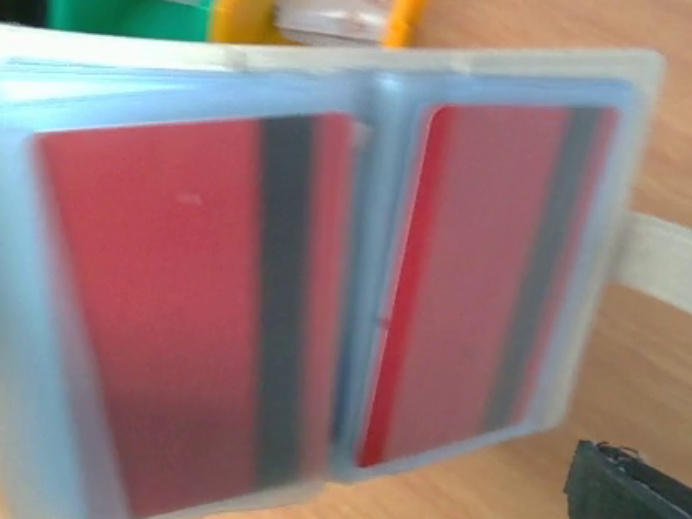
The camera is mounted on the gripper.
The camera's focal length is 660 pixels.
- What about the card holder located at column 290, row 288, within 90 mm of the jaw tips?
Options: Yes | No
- Yes
